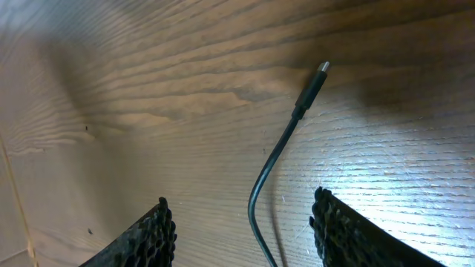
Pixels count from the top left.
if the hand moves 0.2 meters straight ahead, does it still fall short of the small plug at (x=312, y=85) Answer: No.
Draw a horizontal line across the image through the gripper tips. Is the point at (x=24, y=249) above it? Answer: No.
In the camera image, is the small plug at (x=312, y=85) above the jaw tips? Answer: Yes.
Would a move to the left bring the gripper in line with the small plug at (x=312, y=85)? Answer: No.
